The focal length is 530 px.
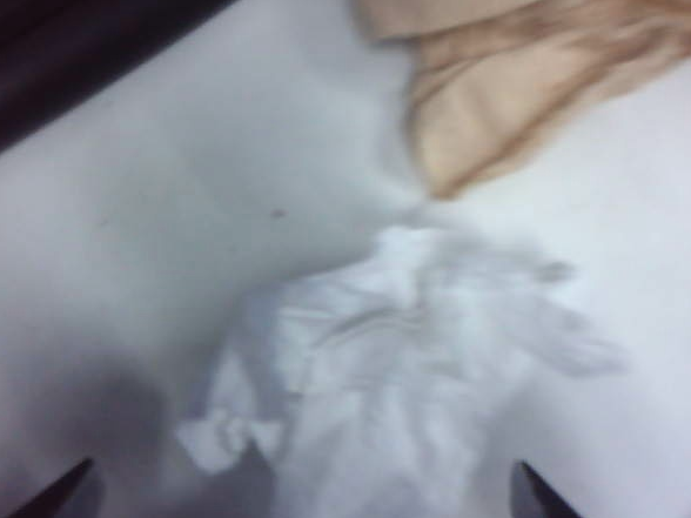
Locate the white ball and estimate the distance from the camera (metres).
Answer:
[404,370], 0.135 metres

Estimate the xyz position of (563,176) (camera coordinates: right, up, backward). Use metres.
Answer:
(0.061, 0.023, -0.147)

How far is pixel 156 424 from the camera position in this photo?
128mm

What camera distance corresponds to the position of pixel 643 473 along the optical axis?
13.8 centimetres

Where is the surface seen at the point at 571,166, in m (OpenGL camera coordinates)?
(0.063, 0.026, -0.148)

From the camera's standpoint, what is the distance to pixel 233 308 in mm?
133

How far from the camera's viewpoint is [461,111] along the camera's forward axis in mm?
145

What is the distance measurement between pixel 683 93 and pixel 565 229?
5.7cm

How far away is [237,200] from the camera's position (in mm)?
137

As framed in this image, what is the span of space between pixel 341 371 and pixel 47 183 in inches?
3.37

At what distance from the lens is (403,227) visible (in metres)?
0.14

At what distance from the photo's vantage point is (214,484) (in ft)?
0.42

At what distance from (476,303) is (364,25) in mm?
82

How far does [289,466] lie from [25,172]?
9.6cm

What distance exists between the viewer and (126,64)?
0.410 feet
